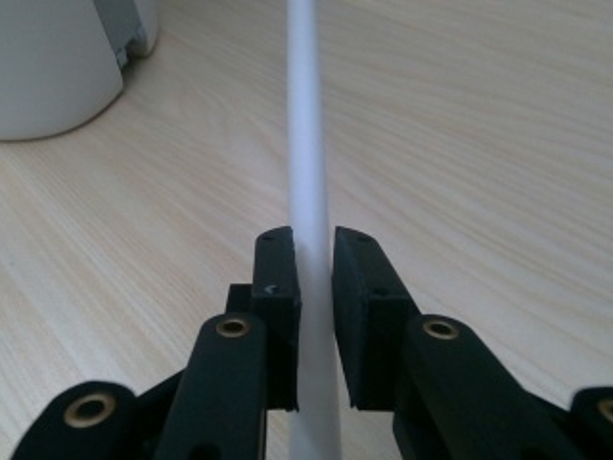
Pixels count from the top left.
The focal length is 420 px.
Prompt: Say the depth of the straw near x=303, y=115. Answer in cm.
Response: 14.9cm

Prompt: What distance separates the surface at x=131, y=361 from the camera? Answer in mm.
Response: 166mm

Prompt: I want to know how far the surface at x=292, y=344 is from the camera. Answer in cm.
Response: 7.8cm

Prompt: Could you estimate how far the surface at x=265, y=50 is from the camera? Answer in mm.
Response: 292mm

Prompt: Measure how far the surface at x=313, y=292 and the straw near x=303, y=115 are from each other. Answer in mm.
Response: 73mm

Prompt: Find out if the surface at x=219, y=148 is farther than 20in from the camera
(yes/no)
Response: no

